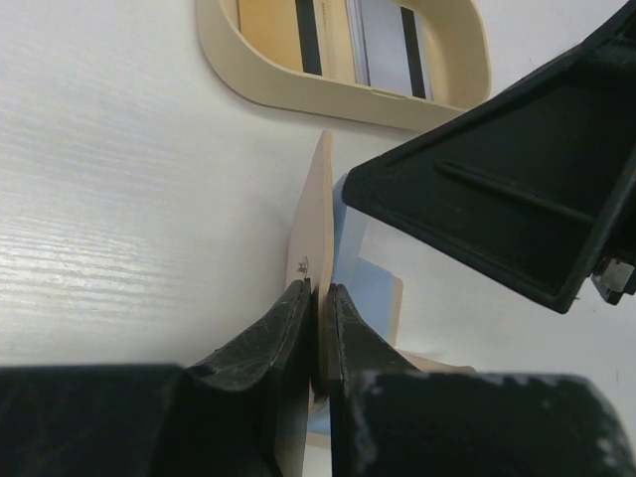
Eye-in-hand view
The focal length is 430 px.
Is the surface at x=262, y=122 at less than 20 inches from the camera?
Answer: yes
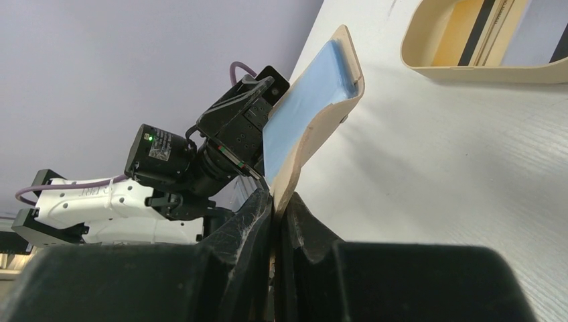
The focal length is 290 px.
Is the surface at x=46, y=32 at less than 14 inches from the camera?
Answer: no
